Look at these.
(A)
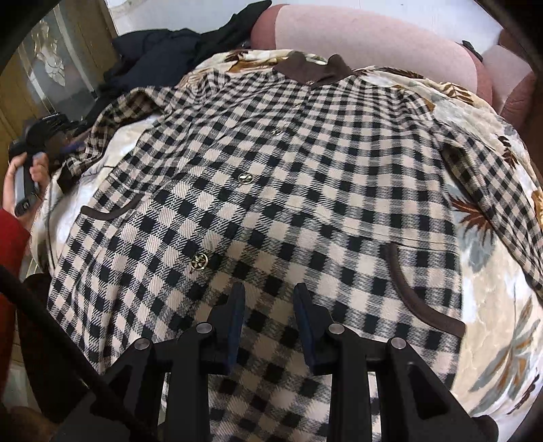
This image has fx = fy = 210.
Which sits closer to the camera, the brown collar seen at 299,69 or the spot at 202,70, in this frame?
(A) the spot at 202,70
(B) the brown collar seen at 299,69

B

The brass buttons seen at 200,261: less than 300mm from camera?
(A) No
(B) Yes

B

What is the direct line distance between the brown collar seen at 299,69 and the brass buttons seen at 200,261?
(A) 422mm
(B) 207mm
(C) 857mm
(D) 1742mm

A

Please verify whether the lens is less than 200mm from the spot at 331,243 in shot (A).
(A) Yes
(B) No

A

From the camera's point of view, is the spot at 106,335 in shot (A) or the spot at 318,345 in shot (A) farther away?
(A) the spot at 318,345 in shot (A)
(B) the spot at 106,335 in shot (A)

B

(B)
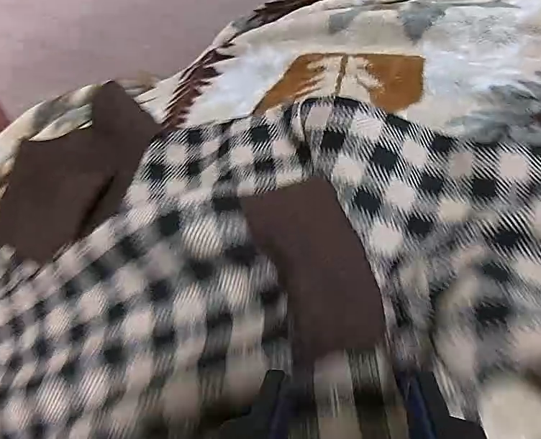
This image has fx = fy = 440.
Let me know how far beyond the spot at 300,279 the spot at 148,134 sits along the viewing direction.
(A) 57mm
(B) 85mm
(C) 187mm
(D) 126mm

D

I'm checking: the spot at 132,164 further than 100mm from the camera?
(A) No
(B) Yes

B

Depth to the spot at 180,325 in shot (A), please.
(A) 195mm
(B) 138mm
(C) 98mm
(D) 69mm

B

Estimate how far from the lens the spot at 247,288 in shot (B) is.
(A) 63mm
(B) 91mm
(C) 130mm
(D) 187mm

D

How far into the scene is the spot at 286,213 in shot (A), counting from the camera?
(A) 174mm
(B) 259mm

A

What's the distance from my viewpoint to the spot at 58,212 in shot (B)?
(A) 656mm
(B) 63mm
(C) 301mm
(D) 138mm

C

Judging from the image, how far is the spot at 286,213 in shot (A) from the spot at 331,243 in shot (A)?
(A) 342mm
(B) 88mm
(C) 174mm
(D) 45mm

D

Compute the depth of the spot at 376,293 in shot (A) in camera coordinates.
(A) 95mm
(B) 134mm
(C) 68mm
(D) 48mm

B

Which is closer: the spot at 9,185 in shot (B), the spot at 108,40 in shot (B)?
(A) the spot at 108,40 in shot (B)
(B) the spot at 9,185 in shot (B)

B

